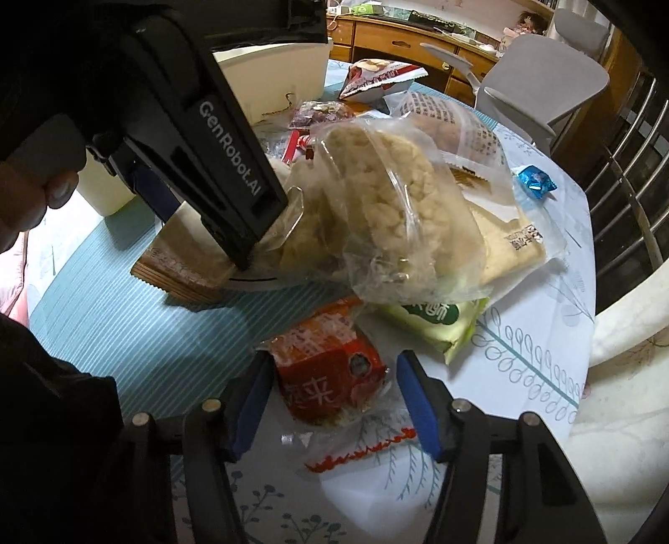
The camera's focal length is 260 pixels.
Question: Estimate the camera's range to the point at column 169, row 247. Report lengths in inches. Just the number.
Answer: 5.2

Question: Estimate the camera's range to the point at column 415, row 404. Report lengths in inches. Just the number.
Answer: 3.5

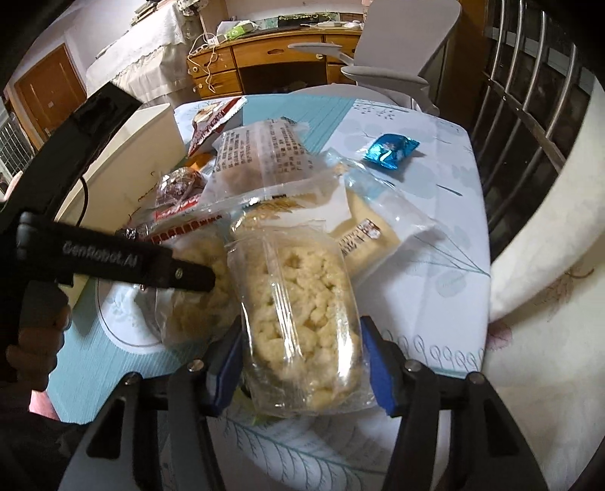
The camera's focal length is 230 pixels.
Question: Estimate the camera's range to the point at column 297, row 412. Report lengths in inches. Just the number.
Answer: 4.0

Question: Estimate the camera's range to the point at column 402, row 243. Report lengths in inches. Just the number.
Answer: 7.3

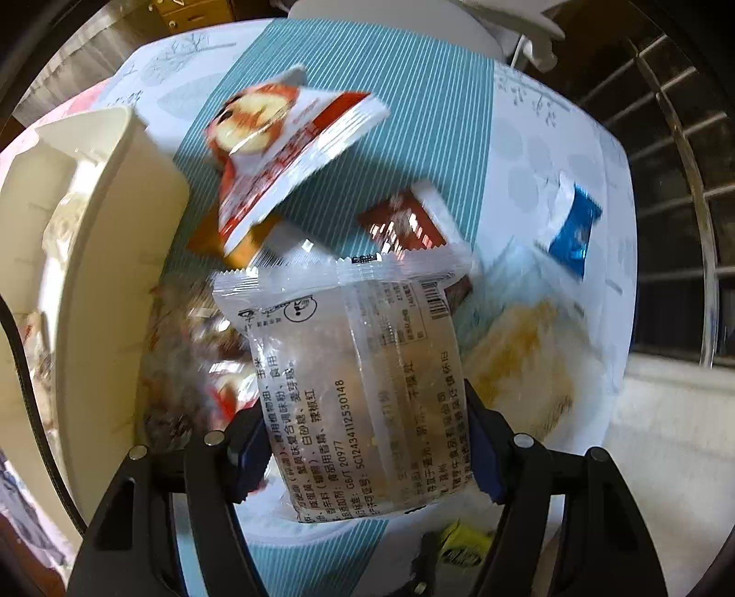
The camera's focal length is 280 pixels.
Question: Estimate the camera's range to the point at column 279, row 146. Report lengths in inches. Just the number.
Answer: 3.8

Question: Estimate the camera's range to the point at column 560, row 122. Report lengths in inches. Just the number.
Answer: 7.0

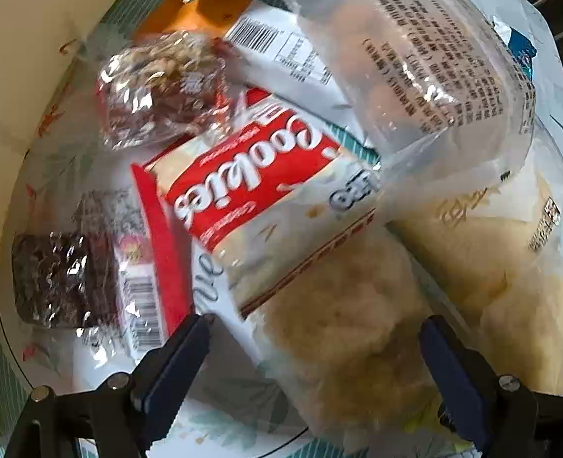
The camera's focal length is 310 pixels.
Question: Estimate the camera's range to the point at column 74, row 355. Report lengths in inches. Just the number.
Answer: 4.0

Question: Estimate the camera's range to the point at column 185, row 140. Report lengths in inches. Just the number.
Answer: 4.5

